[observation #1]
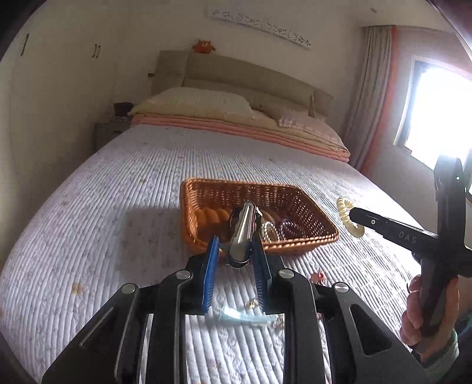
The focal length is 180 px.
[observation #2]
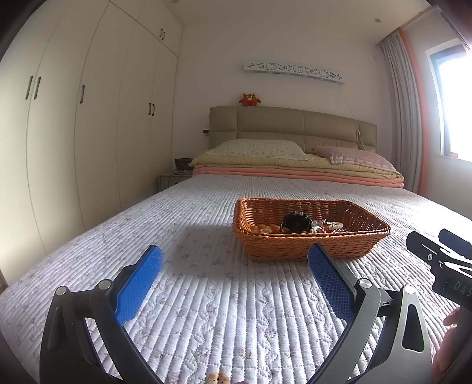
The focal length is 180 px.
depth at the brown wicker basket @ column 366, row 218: 0.307 meters.
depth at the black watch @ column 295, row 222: 0.316 meters.
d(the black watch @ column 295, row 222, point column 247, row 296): 0.168 meters.
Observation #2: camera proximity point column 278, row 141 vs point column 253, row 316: Point column 253, row 316.
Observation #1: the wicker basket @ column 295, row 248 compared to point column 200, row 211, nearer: The wicker basket @ column 295, row 248.
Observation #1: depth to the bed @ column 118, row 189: 0.364 meters.
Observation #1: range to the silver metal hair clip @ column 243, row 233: 0.128 meters.
